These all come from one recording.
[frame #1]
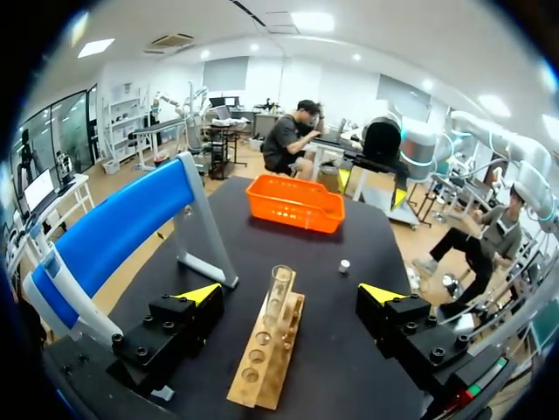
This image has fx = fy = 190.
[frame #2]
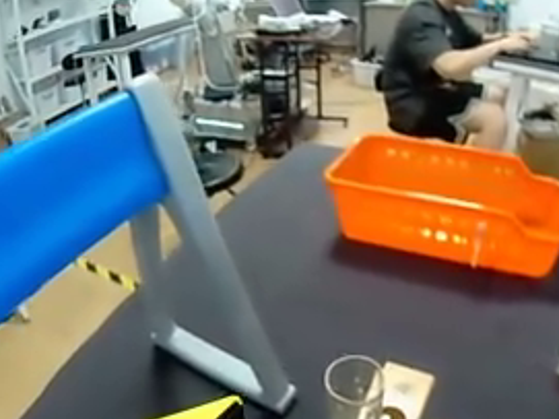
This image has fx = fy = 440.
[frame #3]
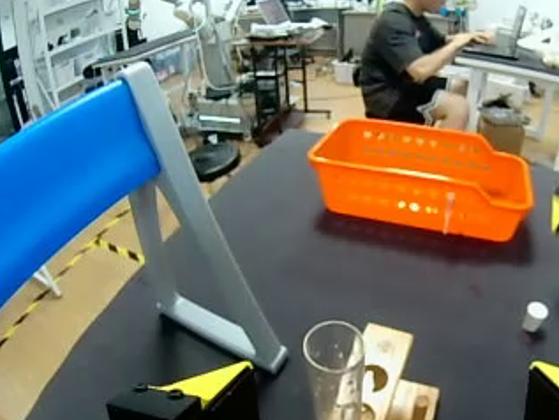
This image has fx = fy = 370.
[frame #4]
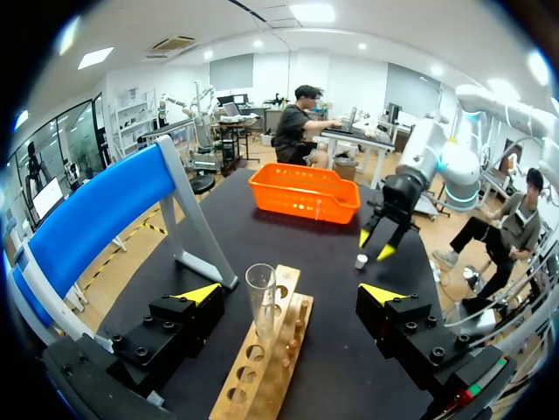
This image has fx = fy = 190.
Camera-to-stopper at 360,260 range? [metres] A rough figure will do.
0.4

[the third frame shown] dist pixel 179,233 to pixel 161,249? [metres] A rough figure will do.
0.2

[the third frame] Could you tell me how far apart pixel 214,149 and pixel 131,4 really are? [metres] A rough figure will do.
1.6

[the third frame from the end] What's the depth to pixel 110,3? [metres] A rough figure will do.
4.3

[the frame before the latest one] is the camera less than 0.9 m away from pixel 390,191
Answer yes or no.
yes

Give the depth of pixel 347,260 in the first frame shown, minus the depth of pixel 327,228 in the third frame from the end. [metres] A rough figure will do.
-0.1

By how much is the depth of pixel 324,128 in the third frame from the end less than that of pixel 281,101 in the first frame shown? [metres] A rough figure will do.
1.5

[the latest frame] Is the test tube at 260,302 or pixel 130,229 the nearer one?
test tube at 260,302

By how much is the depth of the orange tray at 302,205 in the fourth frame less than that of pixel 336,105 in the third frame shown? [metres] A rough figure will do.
2.7

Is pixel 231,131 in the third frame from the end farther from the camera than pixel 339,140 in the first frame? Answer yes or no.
yes

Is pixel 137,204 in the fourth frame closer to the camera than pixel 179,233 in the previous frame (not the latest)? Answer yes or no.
yes

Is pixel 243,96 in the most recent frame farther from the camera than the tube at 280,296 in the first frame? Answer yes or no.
yes

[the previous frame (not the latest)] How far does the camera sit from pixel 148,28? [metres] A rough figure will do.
4.7

